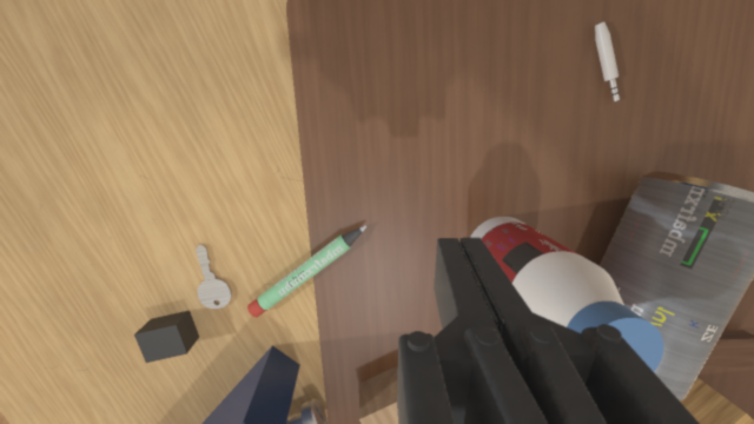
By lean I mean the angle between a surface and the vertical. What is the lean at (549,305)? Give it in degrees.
about 24 deg

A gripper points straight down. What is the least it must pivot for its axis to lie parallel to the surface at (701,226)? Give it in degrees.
about 51 deg

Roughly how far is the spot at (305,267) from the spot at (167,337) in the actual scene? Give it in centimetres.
about 9.6 cm

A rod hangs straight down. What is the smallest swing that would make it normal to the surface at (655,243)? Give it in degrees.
about 65 deg

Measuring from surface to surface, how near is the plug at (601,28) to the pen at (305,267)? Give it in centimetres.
about 17.0 cm

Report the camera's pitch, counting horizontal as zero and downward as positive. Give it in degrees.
about 76 deg

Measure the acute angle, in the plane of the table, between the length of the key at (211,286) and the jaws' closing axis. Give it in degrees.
about 90 deg

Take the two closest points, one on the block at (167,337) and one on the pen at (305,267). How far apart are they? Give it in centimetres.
about 4.1 cm

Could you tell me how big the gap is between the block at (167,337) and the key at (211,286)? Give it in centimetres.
about 1.2 cm

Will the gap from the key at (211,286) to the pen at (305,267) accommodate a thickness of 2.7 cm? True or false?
false

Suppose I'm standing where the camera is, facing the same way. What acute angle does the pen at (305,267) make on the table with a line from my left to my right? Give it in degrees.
about 37 deg

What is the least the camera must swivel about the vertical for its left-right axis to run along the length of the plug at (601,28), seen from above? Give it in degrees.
about 69 deg

